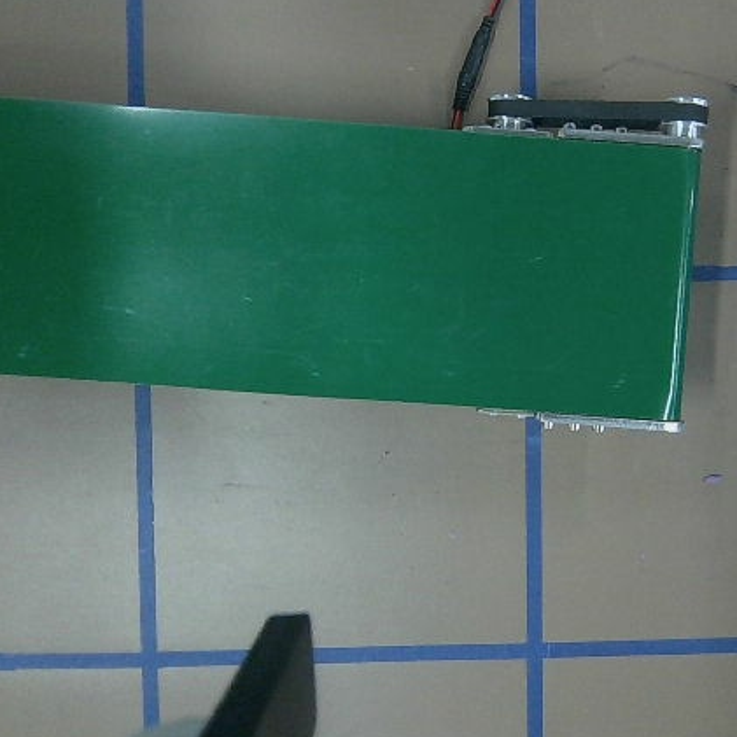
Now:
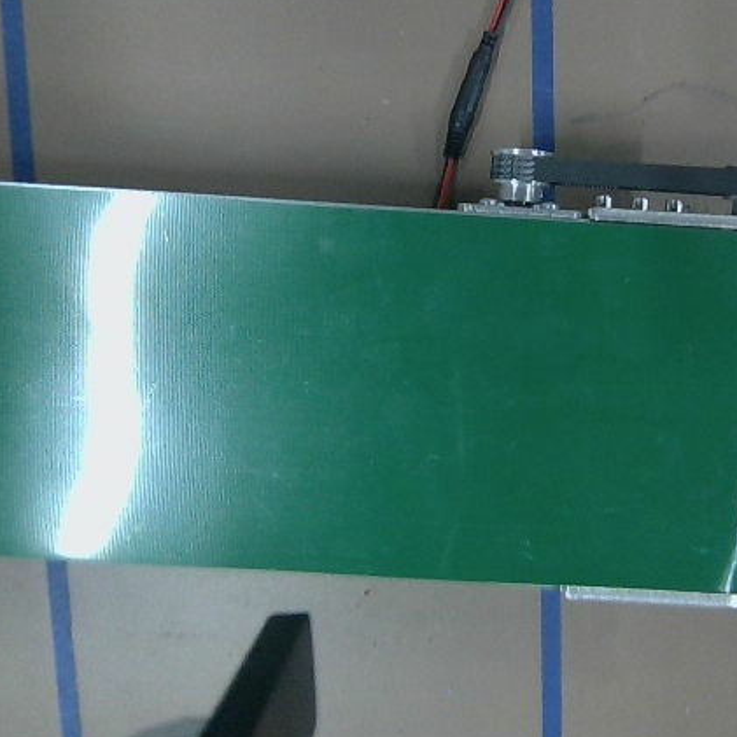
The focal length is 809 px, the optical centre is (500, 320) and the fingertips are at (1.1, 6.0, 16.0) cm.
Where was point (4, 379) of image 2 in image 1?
[104, 241]
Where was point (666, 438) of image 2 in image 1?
[614, 300]
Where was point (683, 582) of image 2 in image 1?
[631, 410]
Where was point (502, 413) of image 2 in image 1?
[489, 277]
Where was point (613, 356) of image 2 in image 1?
[574, 238]
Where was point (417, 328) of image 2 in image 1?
[426, 213]
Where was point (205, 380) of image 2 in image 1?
[262, 245]
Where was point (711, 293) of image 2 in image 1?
[648, 192]
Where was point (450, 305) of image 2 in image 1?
[452, 197]
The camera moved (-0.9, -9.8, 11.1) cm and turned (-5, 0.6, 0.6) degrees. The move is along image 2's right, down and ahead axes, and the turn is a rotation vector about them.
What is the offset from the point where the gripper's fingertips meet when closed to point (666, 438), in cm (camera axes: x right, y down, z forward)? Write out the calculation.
In image 1: (614, 300)
Lens distortion: small
Corrected for the turn = (614, 300) rotated by (5, -0.6, -0.6) degrees = (605, 228)
Shift in y = 228 - 438 = -210 px
Pixels from centre = 228 - 320 = -92 px
Depth = (focal length × move down - pixels from centre × move ahead) / shift = (809 × (-9.8) - (-92) × 11.1) / (-210) = (-7928.2 - (-1021.2)) / (-210) = -6907 / (-210) = 32.9 cm
Right of the camera = (x - centre x) × depth / focal length = (666 - 500) × 32.9 / 809 = 6.8 cm
Down from the camera = (y - centre y) × depth / focal length = (438 - 320) × 32.9 / 809 = 4.8 cm
Offset = (right, down, depth) - fingertips = (6.8, 4.8, 32.9) - (1.1, 6.0, 16.0) = (5.7, -1.2, 16.9) cm
Between the fingers? no
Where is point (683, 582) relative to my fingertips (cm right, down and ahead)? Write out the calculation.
In image 1: (631, 410)
Lens distortion: small
Corrected for the turn = (631, 410) rotated by (5, -0.6, -0.6) degrees = (622, 338)
Shift in y = 338 - 582 = -244 px
Pixels from centre = 338 - 320 = 18 px
Depth = (focal length × move down - pixels from centre × move ahead) / shift = (809 × (-9.8) - 18 × 11.1) / (-244) = (-7928.2 - 199.8) / (-244) = -8128 / (-244) = 33.3 cm
Right of the camera = (x - centre x) × depth / focal length = (683 - 500) × 33.3 / 809 = 7.5 cm
Down from the camera = (y - centre y) × depth / focal length = (582 - 320) × 33.3 / 809 = 10.8 cm
Offset = (right, down, depth) - fingertips = (7.5, 10.8, 33.3) - (1.1, 6.0, 16.0) = (6.4, 4.8, 17.3) cm
Between the fingers? no
